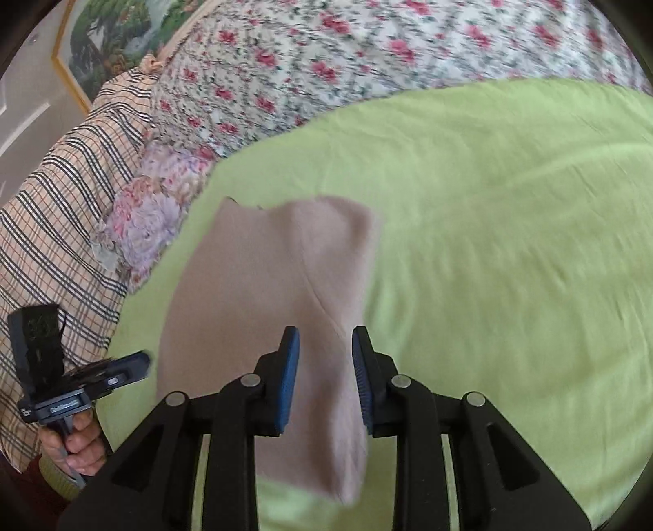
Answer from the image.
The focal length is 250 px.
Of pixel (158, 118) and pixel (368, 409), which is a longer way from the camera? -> pixel (158, 118)
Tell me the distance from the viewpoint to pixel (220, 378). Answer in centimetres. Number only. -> 17.5
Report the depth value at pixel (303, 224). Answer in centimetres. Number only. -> 24.6
